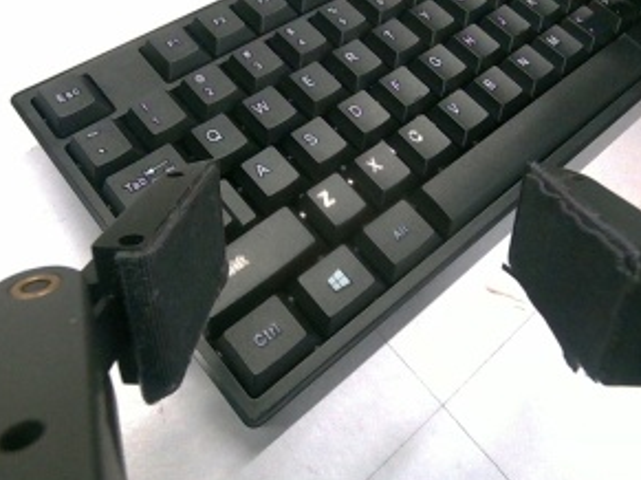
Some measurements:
<question>Of pixel (448,190) and pixel (201,45), which sits deeper in the scene?</question>
<answer>pixel (201,45)</answer>
<question>Of pixel (75,351) and pixel (267,175), which sits deeper in the scene?</question>
<answer>pixel (267,175)</answer>
<question>Of pixel (340,97) and pixel (258,390), which sits deeper in the scene?</question>
<answer>pixel (340,97)</answer>
<question>Pixel (413,139) — depth? No need to be exact.</question>
<answer>6 inches</answer>
<question>How far does pixel (340,97) sit from pixel (258,390)? No need to be exact.</question>
<answer>4 inches</answer>
